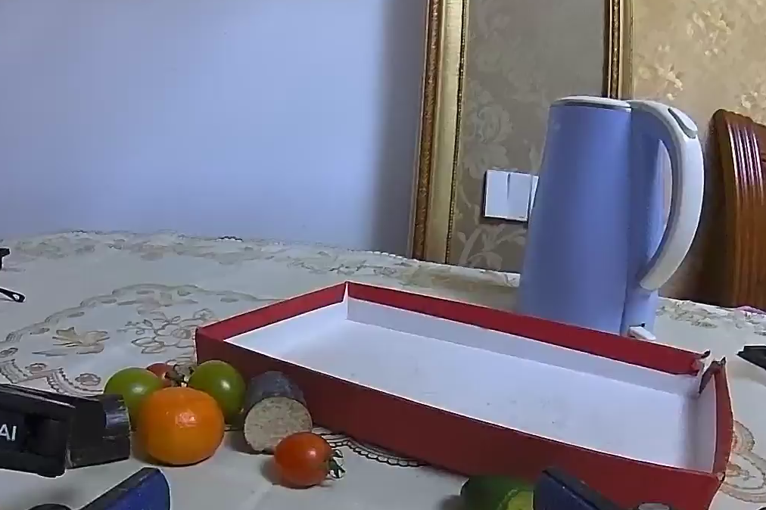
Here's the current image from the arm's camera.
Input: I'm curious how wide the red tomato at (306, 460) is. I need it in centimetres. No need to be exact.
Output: 3
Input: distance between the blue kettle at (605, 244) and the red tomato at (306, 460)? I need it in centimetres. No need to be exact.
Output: 37
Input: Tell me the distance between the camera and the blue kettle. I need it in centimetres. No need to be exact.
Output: 48
